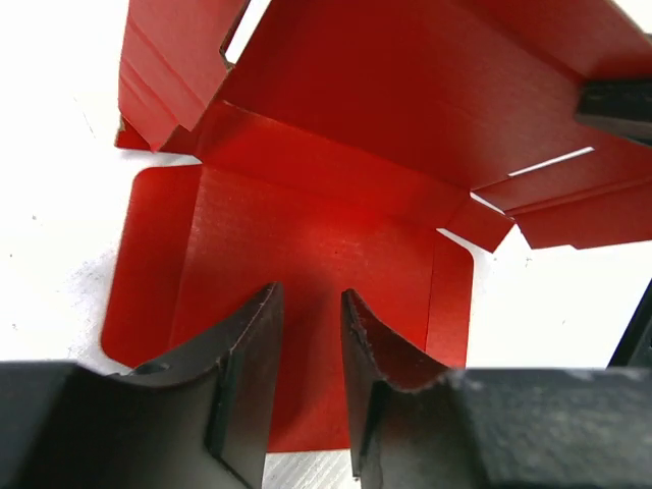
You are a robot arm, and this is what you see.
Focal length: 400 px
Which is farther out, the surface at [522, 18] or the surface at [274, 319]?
The surface at [274, 319].
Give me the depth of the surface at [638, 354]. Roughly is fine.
11 inches.
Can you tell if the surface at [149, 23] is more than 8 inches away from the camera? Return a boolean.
False
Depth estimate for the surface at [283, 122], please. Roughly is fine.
6 inches.
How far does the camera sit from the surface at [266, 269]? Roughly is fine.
6 inches.
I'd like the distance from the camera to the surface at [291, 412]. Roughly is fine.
6 inches.
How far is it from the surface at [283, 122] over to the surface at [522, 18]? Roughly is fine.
3 inches.
